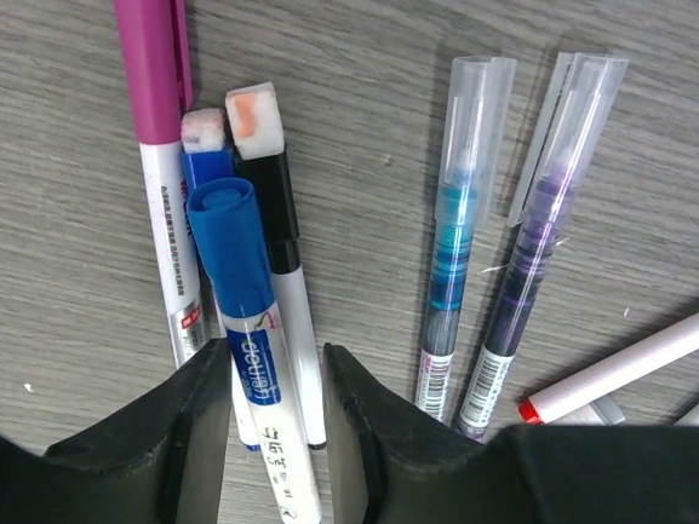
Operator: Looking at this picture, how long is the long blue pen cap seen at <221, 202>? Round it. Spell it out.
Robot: three centimetres
